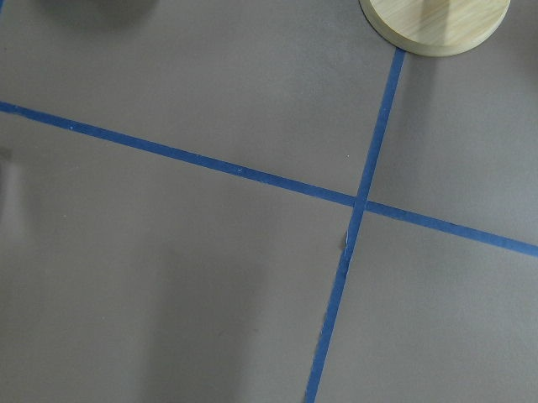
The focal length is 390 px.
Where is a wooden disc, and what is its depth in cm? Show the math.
Position in the image: (437, 21)
Endpoints: (374, 28), (496, 28)
Size in the image = 496 − 374 = 122 px
True size ≈ 11.7 cm
Distance = focal length × true size / size in the image = 390 × 11.7 / 122 = 37.4 cm
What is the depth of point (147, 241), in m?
0.368
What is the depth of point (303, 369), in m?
0.354
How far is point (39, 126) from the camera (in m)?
0.380
